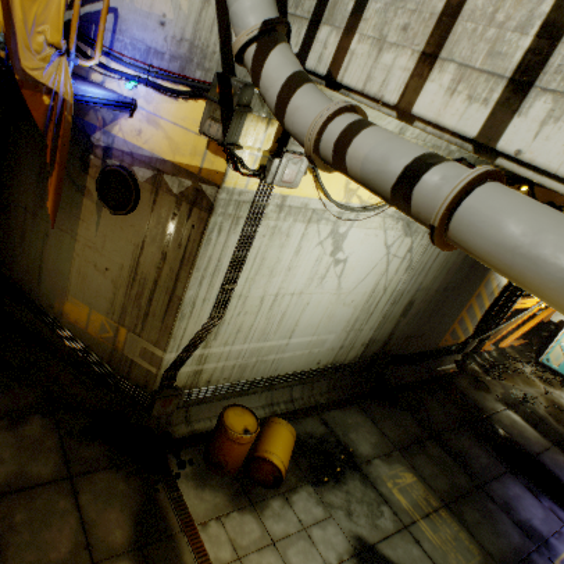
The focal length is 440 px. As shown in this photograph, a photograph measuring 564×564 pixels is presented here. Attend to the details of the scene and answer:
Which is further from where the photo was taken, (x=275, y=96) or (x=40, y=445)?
(x=40, y=445)

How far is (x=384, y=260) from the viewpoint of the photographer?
10161mm

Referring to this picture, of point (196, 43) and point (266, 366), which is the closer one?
point (196, 43)

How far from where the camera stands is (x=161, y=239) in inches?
280

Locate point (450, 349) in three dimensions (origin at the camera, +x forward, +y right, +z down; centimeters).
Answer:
(1543, 548, 219)

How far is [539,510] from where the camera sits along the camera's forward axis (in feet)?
38.4

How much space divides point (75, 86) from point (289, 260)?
14.9 feet

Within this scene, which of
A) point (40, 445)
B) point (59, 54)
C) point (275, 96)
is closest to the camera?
point (275, 96)

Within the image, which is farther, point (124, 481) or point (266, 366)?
point (266, 366)

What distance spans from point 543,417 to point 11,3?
58.1ft

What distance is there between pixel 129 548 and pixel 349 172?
6700mm

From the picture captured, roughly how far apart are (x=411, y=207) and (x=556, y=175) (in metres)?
0.97

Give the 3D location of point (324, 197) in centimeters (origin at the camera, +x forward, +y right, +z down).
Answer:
(788, 71, -149)

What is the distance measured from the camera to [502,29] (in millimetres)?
3435

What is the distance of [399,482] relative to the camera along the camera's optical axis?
34.6 feet

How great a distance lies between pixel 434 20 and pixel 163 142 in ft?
13.4

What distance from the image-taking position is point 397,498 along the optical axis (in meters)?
10.1

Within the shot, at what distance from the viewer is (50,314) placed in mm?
8477

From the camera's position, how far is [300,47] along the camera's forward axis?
5022 millimetres

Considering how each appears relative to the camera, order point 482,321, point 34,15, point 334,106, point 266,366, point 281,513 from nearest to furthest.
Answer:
point 334,106, point 34,15, point 281,513, point 266,366, point 482,321

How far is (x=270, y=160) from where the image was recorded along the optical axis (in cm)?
661

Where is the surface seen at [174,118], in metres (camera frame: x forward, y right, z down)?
(6.33, -1.59, -2.40)

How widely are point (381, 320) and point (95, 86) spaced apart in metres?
8.55
